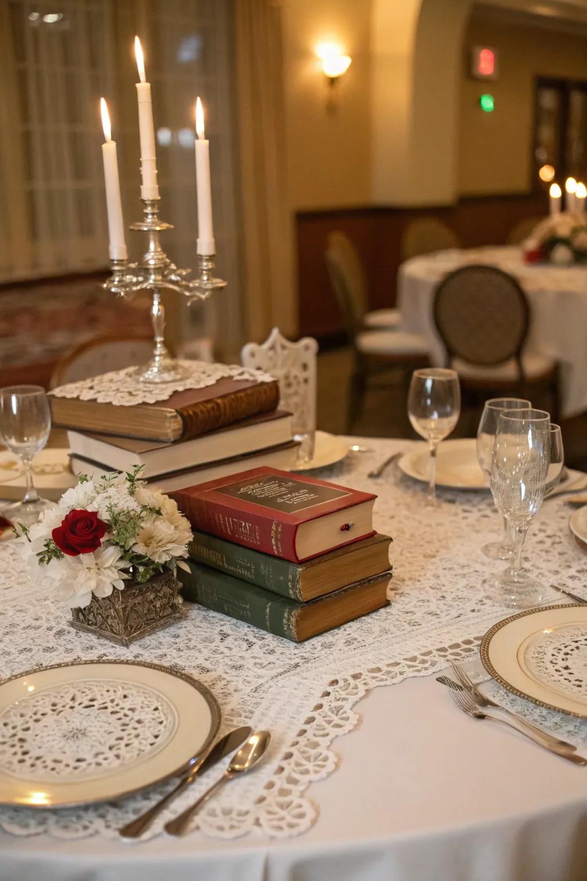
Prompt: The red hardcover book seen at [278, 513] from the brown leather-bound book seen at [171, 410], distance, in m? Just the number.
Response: 0.271

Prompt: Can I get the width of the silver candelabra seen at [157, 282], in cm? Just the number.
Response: 15.9

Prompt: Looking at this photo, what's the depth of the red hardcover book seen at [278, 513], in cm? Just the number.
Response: 151.7

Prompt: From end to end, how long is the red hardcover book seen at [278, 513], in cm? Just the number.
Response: 22.9

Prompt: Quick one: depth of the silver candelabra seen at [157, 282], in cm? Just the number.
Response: 182.8

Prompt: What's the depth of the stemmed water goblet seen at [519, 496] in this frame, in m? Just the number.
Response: 1.590

